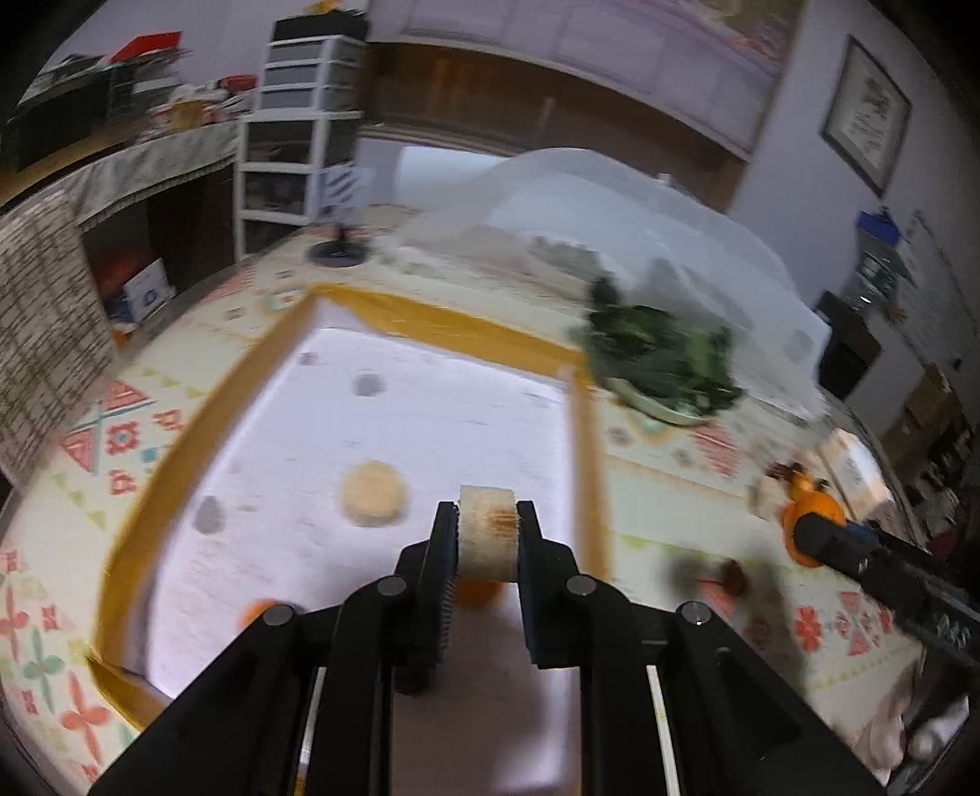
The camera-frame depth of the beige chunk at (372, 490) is 18.5 centimeters.
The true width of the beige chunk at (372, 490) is 3.5 centimeters.
